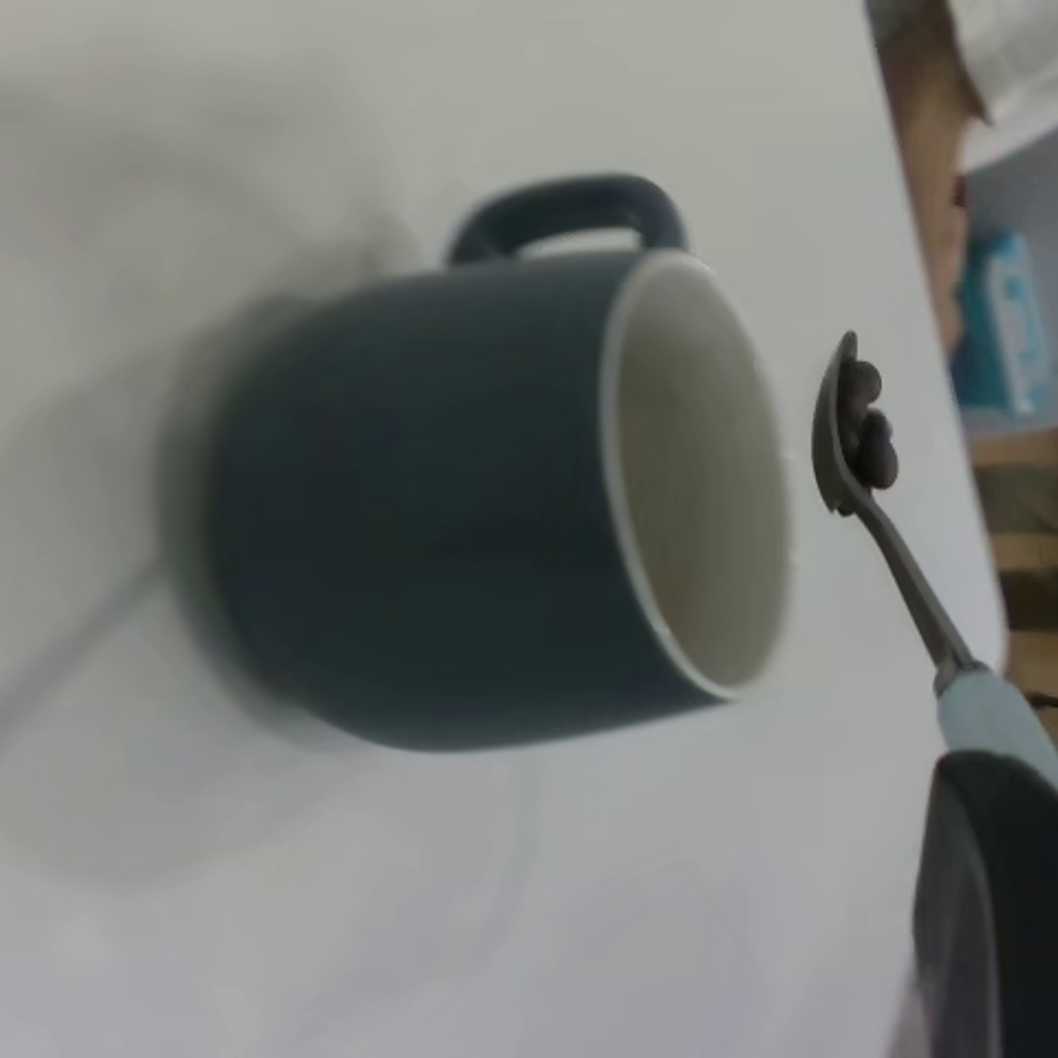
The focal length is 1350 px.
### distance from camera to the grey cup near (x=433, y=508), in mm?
I'd say 226 millimetres.

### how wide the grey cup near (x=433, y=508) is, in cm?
11.9 centimetres, roughly.

